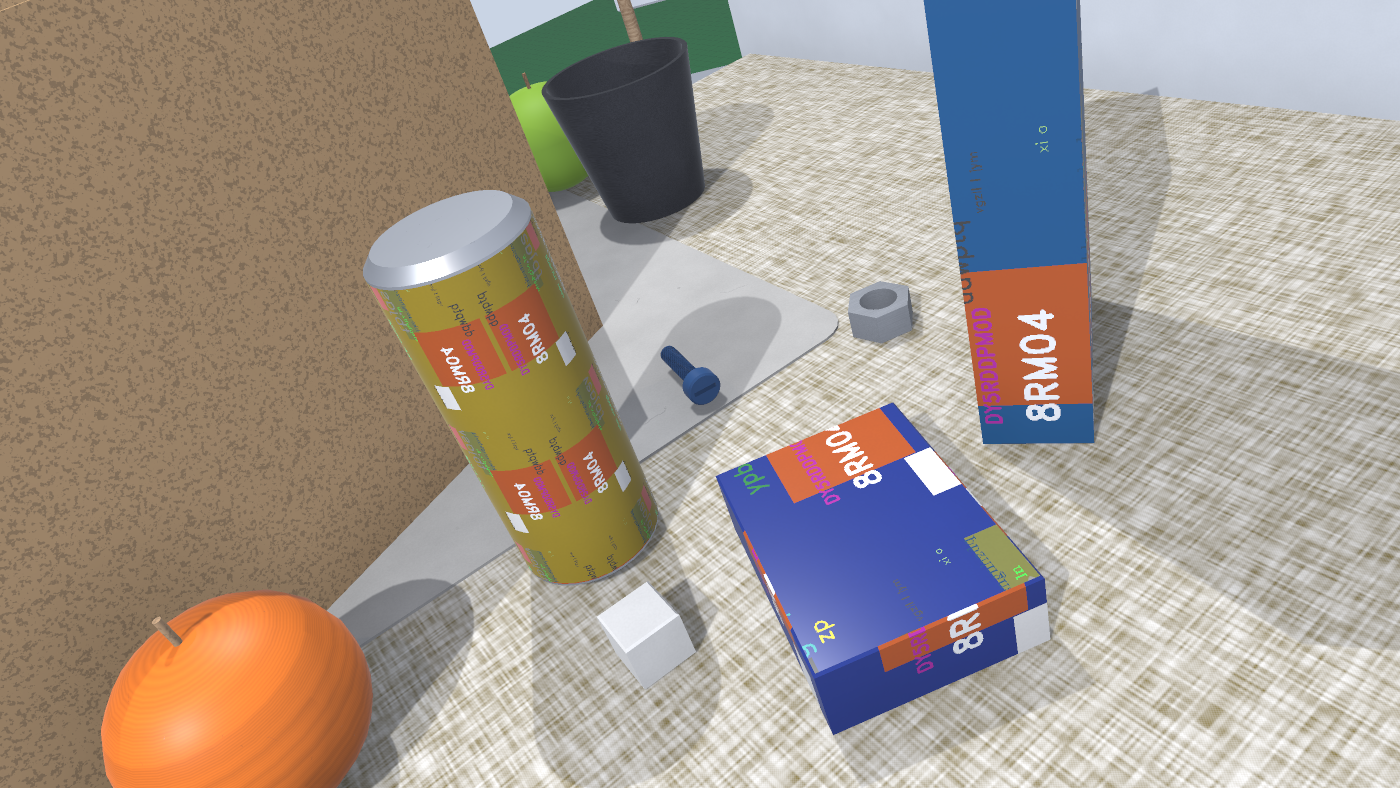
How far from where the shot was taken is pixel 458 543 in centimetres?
36.8

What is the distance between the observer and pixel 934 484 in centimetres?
28.3

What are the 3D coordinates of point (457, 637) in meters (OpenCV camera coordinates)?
(-0.087, 0.087, 0.328)

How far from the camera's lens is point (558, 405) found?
285mm

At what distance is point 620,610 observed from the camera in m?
0.29

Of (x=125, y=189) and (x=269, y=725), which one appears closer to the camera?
(x=269, y=725)

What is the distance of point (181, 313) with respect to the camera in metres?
0.30

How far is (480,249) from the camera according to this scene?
0.26m

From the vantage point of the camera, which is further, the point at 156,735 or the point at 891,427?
the point at 891,427

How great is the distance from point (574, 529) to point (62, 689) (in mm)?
163

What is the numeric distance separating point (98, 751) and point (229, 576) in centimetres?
6.4

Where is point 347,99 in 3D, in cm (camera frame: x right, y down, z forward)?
(-13.1, -10.9, 34.0)

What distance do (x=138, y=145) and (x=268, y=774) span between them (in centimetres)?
19.2

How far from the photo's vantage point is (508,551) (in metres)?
0.36

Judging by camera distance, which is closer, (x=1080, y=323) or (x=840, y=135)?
(x=1080, y=323)

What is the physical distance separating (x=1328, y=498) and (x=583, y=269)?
380 millimetres

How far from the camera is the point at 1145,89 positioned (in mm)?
512

